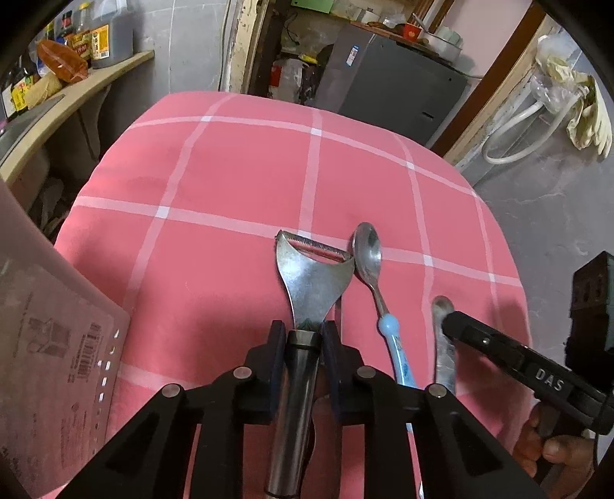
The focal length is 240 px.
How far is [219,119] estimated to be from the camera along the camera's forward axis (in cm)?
17.6

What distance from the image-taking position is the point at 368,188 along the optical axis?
7.22 inches

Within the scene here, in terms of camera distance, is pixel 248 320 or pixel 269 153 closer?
pixel 248 320

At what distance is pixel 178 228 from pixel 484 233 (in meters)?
0.295

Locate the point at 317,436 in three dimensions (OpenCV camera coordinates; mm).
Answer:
(8, 94, 108)

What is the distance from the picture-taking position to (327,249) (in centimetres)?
15.4

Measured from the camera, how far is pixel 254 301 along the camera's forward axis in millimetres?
134

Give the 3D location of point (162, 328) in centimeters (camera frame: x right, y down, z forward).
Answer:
(-7.9, 3.4, 11.3)

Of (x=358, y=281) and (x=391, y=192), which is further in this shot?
(x=391, y=192)

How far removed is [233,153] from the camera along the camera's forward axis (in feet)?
0.546

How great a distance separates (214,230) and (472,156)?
0.804 m

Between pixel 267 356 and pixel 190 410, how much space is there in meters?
0.039

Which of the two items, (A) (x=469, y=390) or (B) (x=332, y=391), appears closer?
(B) (x=332, y=391)

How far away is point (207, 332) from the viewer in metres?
0.120

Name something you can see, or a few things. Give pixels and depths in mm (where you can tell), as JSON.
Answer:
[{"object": "steel Y-shaped peeler", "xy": [313, 275], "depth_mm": 140}, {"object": "light blue plastic handle", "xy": [397, 351], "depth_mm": 138}, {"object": "translucent pink perforated plastic basket", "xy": [58, 365]}]

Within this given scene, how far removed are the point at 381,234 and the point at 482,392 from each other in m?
0.160

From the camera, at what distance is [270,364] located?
0.280ft

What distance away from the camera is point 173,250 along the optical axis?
0.133 metres
